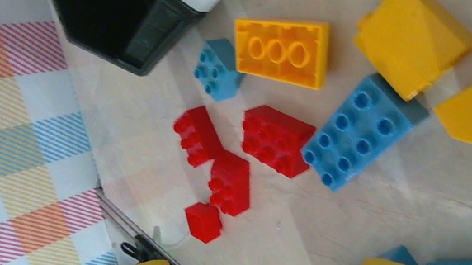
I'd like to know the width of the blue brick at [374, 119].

3.0 centimeters

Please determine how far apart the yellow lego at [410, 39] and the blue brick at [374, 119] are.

3.7 centimeters

